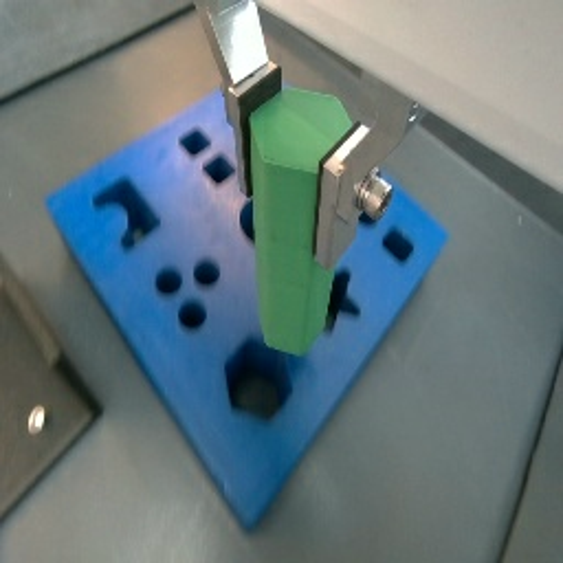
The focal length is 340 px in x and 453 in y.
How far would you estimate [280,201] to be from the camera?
4.95 inches

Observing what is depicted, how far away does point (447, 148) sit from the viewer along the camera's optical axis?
15.76 inches

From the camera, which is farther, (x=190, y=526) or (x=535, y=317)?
(x=535, y=317)

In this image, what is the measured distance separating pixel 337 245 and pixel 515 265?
30.3 centimetres

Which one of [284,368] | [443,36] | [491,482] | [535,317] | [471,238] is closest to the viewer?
[443,36]

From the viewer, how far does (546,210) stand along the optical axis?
360mm

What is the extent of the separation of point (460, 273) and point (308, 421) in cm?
21.1

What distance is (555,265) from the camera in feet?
1.129

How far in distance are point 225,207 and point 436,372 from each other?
198 millimetres

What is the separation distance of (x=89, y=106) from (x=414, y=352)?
376 mm

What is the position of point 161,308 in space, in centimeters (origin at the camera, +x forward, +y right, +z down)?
(22.3, -7.4, 1.3)

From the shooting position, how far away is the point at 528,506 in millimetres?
233

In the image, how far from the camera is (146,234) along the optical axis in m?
0.291

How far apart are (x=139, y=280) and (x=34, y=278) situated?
0.374 feet

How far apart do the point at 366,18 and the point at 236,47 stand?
59 mm

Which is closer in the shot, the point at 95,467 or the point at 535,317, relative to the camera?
the point at 95,467

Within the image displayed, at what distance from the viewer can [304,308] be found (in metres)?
0.158

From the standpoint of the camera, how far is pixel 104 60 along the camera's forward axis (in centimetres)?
40.1

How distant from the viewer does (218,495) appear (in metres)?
0.224

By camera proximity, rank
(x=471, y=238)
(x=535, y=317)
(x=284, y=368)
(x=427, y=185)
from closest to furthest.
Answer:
(x=284, y=368)
(x=535, y=317)
(x=471, y=238)
(x=427, y=185)

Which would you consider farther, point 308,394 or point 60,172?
point 60,172

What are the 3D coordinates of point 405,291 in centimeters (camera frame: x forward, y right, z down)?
(25.0, 9.5, 0.6)

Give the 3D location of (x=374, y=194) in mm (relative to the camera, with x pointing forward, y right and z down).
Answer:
(111, 32, -21)
